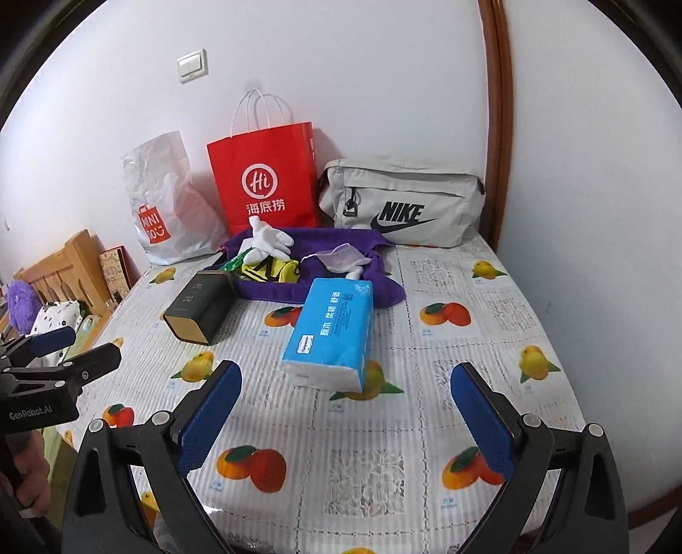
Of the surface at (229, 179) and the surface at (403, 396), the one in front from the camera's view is the surface at (403, 396).
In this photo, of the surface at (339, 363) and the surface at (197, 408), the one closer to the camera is the surface at (197, 408).
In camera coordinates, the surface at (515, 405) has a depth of 10.0 inches.
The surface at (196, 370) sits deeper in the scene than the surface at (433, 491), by 5.5 inches.
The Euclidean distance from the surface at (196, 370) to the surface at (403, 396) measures 11.7 inches.
